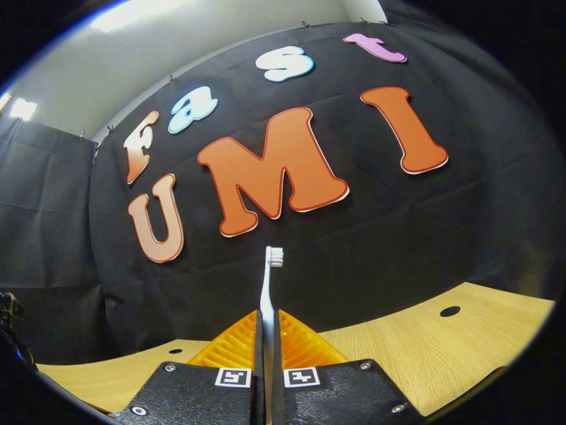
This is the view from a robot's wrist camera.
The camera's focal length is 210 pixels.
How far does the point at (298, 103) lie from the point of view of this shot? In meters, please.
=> 0.497 meters.
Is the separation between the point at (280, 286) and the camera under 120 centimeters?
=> Yes.
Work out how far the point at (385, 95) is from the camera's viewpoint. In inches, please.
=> 17.1 inches.
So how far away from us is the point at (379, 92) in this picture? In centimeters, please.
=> 43.8 centimeters.
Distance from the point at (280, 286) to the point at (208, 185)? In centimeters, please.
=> 38.4 centimeters.
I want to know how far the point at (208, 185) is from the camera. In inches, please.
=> 22.4 inches.
